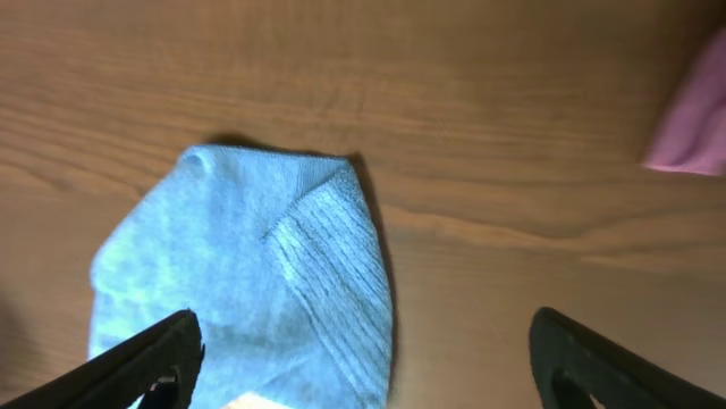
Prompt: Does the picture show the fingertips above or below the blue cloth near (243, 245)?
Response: Below.

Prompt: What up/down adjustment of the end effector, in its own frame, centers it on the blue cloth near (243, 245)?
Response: Down by 8.1 centimeters.

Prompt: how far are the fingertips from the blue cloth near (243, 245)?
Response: About 21.8 centimeters.

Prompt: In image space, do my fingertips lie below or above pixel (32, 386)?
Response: Above.

